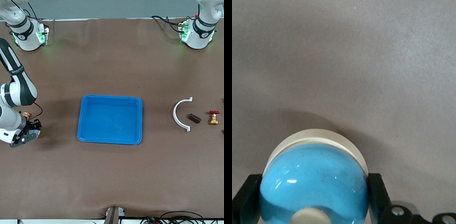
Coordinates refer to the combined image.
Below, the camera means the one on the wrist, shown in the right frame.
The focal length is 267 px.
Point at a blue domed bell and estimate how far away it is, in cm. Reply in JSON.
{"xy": [313, 193], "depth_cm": 11.8}
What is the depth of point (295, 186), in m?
0.12
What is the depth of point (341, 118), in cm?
18.2
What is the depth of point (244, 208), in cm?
12.3
